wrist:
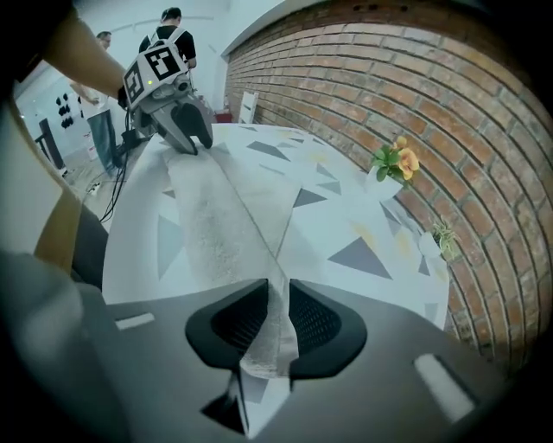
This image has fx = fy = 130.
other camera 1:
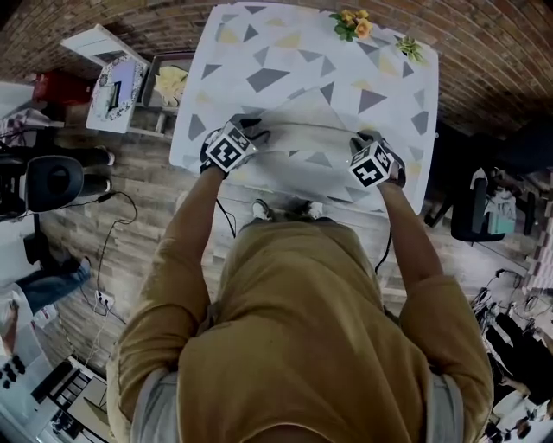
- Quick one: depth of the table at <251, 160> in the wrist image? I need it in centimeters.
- 24.9 centimeters
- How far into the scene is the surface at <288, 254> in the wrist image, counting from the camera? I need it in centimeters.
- 13.7 centimeters
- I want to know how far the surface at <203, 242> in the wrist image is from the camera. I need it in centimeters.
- 12.1 centimeters
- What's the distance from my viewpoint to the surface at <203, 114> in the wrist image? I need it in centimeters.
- 18.9 centimeters
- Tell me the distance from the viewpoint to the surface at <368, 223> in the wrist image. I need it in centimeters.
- 20.7 centimeters
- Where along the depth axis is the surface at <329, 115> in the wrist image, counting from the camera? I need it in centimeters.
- 41.7 centimeters
